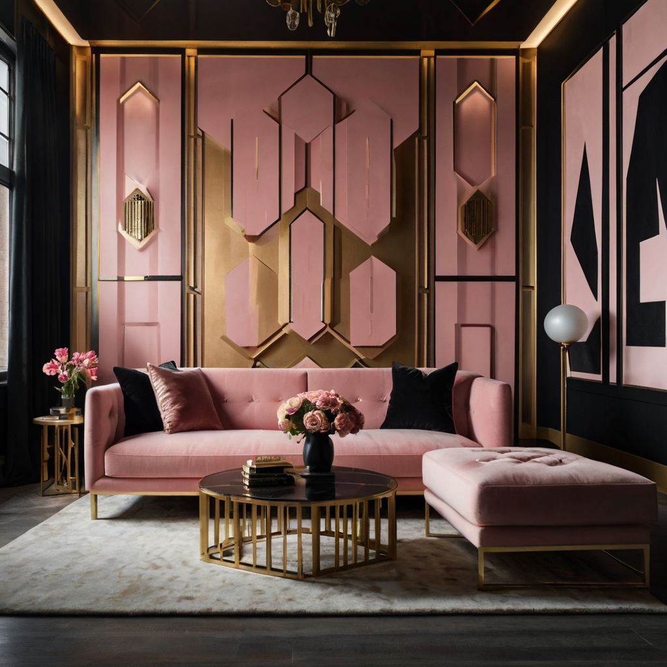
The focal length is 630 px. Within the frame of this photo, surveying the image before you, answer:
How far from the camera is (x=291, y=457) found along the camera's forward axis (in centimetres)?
335

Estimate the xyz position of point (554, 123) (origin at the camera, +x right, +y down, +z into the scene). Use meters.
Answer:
(1.76, -1.67, 5.02)

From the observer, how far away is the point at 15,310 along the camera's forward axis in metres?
4.23

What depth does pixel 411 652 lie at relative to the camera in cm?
184

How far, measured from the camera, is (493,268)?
5141mm

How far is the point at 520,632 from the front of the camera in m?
1.98

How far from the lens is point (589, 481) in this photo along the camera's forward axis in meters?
2.30

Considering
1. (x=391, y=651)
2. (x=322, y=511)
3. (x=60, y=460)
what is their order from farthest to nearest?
(x=60, y=460)
(x=322, y=511)
(x=391, y=651)

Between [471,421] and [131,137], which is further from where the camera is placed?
[131,137]

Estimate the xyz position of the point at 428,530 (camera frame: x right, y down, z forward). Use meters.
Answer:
(0.45, 0.94, 3.00)

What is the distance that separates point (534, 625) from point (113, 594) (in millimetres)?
1443

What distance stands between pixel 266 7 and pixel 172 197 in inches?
62.9

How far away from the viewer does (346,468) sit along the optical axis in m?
2.97

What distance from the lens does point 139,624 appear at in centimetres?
202

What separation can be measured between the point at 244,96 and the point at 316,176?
0.87 metres

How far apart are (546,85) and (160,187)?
3.23 m

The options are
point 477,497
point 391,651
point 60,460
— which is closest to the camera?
point 391,651

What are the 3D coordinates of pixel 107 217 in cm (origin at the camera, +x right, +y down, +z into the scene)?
(-183, -94, 511)

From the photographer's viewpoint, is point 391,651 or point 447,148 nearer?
point 391,651

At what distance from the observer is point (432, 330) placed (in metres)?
5.12

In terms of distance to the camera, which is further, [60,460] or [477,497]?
[60,460]

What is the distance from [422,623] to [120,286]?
389 cm

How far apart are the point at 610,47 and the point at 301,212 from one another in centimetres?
246
